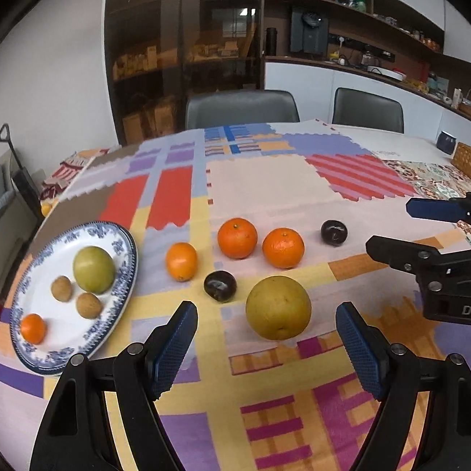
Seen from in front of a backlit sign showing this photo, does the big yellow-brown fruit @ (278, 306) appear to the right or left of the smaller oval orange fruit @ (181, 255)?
right
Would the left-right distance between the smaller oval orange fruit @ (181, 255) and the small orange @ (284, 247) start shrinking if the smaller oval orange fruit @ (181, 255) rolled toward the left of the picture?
no
